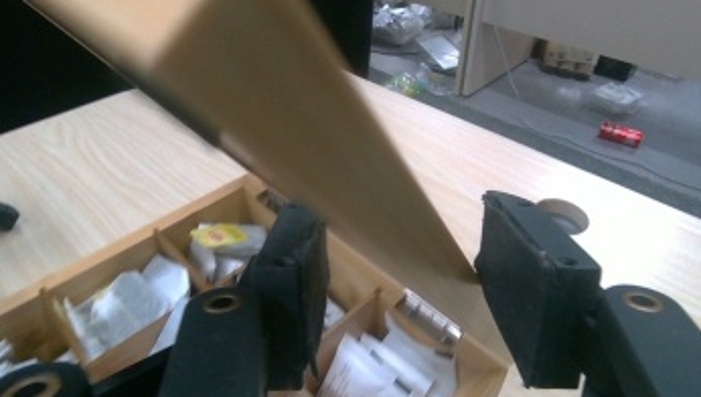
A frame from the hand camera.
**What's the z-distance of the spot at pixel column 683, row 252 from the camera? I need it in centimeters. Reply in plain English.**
In this image, the depth of the spot at pixel column 683, row 252 is roughly 36.7 centimeters.

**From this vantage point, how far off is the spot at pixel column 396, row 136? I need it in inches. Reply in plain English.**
The distance between the lens and the spot at pixel column 396, row 136 is 20.0 inches.

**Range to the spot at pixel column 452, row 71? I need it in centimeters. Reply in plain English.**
From the viewpoint of this photo, the spot at pixel column 452, row 71 is 196.3 centimeters away.

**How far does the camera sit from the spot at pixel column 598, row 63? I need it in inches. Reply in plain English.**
Measured from the camera, the spot at pixel column 598, row 63 is 78.7 inches away.

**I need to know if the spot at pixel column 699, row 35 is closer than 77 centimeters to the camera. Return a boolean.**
false

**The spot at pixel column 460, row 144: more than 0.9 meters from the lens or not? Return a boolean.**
false

